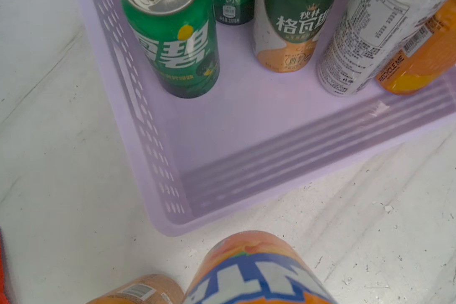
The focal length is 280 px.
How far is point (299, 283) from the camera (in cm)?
7.8
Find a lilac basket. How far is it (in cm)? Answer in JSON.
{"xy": [221, 151], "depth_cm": 28.4}
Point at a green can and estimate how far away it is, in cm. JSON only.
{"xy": [168, 9], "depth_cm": 18.3}
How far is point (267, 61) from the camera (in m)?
0.28
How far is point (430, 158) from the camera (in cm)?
29.5
